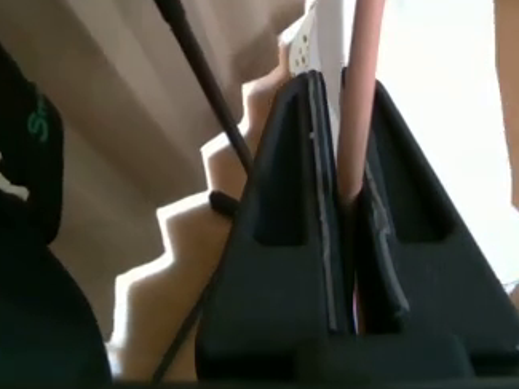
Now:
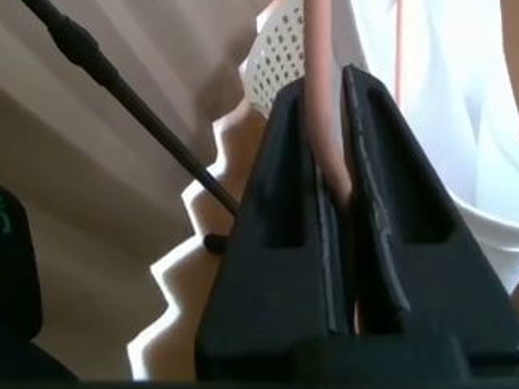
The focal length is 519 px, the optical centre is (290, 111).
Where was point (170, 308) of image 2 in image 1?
[166, 254]
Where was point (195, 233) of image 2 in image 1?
[207, 188]
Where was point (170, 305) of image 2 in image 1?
[166, 251]
